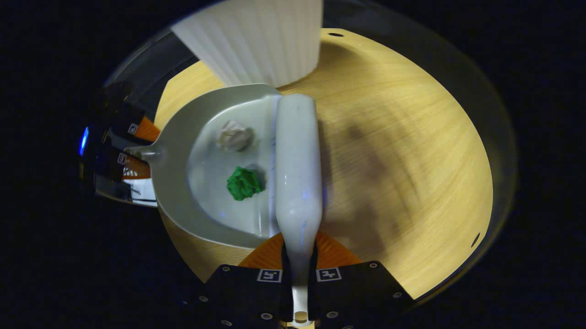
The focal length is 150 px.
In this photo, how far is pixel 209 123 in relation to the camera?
0.705 ft

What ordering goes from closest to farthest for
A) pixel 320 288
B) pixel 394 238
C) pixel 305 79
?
1. pixel 320 288
2. pixel 394 238
3. pixel 305 79

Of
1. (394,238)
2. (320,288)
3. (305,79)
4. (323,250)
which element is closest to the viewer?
(320,288)

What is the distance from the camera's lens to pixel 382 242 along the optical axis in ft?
0.49

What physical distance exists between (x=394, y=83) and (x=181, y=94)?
0.54 meters

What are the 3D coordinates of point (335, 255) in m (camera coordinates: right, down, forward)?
(0.033, 0.061, 0.090)

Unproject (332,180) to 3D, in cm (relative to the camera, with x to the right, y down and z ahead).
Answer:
(5.1, 0.2, 17.4)

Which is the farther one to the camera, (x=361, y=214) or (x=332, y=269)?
(x=361, y=214)

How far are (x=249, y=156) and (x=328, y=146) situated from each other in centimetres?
10.3

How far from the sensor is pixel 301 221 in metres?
0.10

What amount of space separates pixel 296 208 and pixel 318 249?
0.134ft

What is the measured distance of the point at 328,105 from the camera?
0.636ft

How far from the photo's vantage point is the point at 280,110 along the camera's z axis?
0.385 ft

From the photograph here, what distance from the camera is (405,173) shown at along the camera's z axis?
6.15 inches

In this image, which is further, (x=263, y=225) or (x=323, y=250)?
(x=263, y=225)

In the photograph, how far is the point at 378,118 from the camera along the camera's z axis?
0.17 meters

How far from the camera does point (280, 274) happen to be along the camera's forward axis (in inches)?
2.68

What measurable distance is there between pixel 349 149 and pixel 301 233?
134 mm

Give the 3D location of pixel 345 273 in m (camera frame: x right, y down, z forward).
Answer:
(0.031, 0.059, 0.063)

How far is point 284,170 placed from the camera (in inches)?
4.15

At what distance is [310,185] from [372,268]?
75 mm

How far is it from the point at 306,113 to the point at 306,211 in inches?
3.42

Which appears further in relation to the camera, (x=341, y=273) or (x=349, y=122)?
(x=349, y=122)
